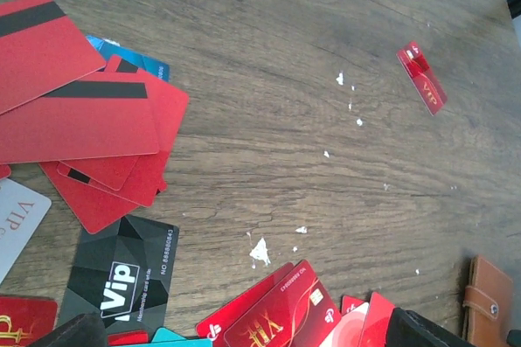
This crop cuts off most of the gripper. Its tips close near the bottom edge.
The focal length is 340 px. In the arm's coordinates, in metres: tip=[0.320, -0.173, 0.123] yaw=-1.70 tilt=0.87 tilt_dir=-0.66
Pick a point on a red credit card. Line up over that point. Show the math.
Red credit card: at (273, 339)
Where the gripper would land: (142, 319)
Gap right in the image ~ 0.087 m
Gap up in the image ~ -0.014 m
Image right, in the arm's axes = (cos(yaw), sin(yaw)) = (cos(-1.70), sin(-1.70)) = (-0.129, -0.992)
Image up, in the arm's axes = (-sin(yaw), cos(yaw)) = (0.992, -0.129)
Move = gap right * image right + gap up * image up = 0.087 * (-0.129, -0.992) + (-0.014) * (0.992, -0.129) = (-0.025, -0.084) m
Target = tip + move = (0.320, -0.173) + (-0.025, -0.084) = (0.295, -0.257) m
Distance to move = sqrt((-0.025)**2 + (-0.084)**2) = 0.088 m
Lined up before moving (within 0.02 m)? 0.088 >= 0.02, so no
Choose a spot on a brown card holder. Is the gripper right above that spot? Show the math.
Brown card holder: at (489, 292)
Where the gripper would land: (142, 319)
Gap right in the image ~ 0.348 m
Gap up in the image ~ 0.019 m
Image right, in the arm's axes = (cos(yaw), sin(yaw)) = (cos(-1.70), sin(-1.70)) = (-0.129, -0.992)
Image up, in the arm's axes = (-sin(yaw), cos(yaw)) = (0.992, -0.129)
Move = gap right * image right + gap up * image up = 0.348 * (-0.129, -0.992) + 0.019 * (0.992, -0.129) = (-0.026, -0.348) m
Target = tip + move = (0.320, -0.173) + (-0.026, -0.348) = (0.294, -0.521) m
Distance to move = sqrt((-0.026)**2 + (-0.348)**2) = 0.349 m
Lined up (within 0.02 m)? 0.349 >= 0.02, so no
